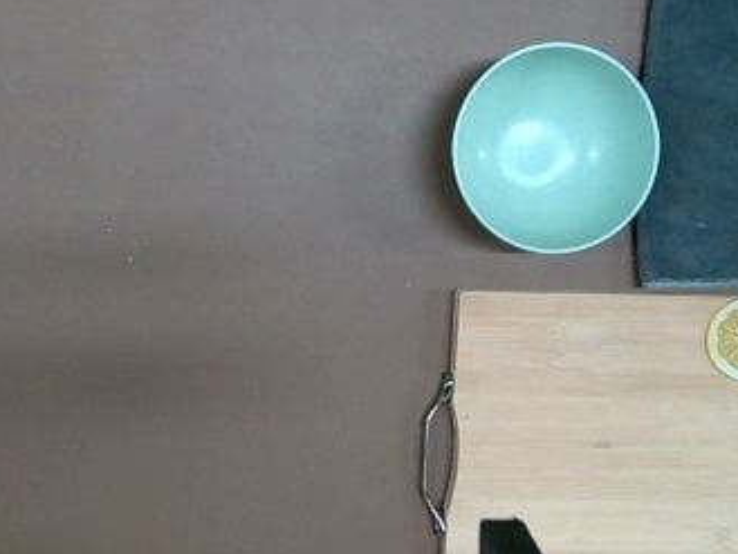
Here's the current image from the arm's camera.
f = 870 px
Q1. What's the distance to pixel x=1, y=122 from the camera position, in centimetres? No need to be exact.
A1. That's 56 centimetres.

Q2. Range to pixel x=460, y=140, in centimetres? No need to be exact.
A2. The camera is 57 centimetres from pixel x=460, y=140.

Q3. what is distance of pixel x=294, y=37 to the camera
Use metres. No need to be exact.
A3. It's roughly 0.58 metres from the lens.

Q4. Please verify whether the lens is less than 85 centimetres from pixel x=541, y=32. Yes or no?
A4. yes

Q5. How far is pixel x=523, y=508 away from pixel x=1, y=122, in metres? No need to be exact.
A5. Around 0.45 metres.

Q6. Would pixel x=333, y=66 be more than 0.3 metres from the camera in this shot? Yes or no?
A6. yes

